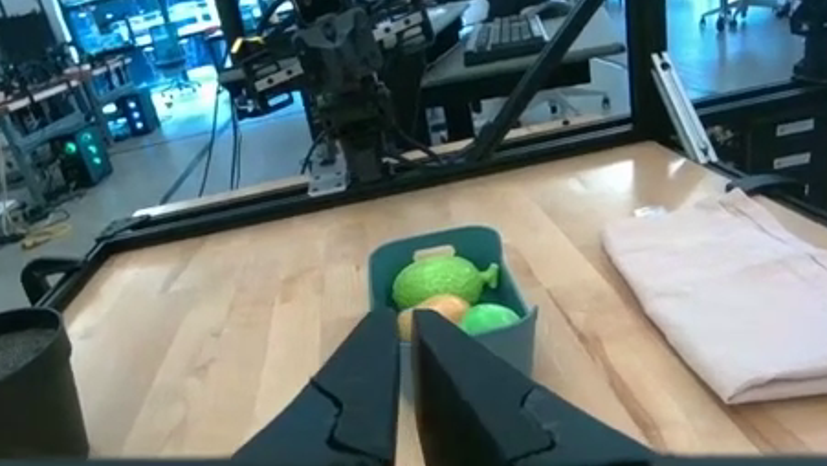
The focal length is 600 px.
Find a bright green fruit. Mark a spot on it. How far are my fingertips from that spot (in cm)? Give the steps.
Where the fingertips would meet: at (408, 340), depth ≈ 11.0 cm
Bright green fruit: at (441, 276), depth ≈ 45.4 cm
Forward = object depth - fingertip depth = 45.4 - 11.0 = 34.4 cm
Right of the fingertips ≈ 5.7 cm
Down from the fingertips ≈ 1.1 cm
Straight-line distance = sqrt(forward^2 + right^2 + down^2) = sqrt(34.4^2 + 5.7^2 + 1.1^2) = 34.9 cm
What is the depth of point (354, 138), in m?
0.76
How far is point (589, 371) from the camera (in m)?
0.38
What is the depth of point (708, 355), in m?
0.34
